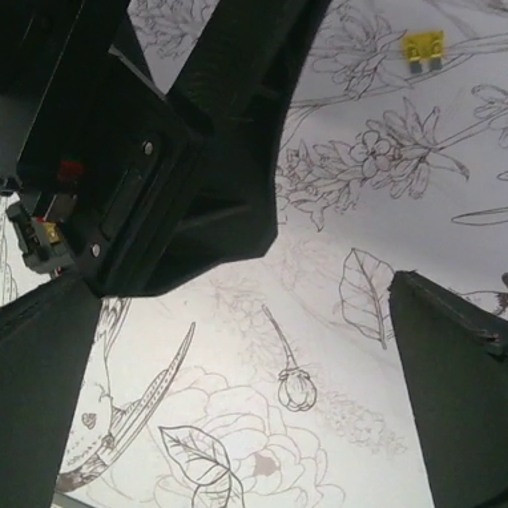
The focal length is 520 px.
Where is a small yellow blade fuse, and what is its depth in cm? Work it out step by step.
Location: (424, 45)
Endpoints: (403, 52), (443, 52)
Span in pixels = 443 − 403 = 40 px
Physical span ≈ 1.9 cm
Depth = focal length × physical span / span in pixels = 520 × 1.9 / 40 = 24.7 cm
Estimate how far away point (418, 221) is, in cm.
25.1
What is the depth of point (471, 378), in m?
0.094
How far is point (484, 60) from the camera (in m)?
0.247
